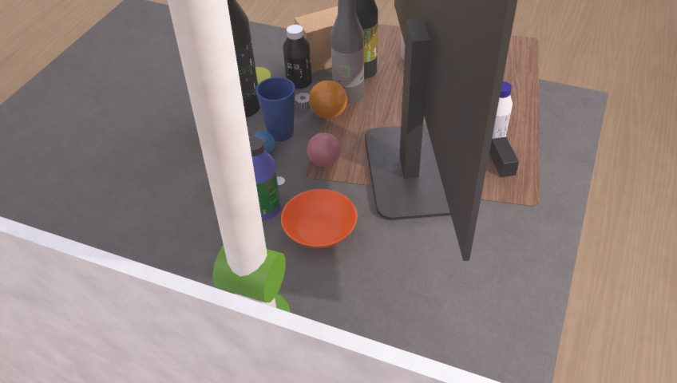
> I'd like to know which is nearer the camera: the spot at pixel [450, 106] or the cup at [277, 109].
spot at pixel [450, 106]
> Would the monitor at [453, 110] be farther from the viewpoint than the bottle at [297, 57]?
No
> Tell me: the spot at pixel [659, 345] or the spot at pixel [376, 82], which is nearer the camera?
spot at pixel [376, 82]
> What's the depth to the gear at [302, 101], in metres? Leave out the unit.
1.248
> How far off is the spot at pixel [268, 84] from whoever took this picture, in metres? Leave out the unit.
1.168
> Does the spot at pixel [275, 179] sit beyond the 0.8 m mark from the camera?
Yes
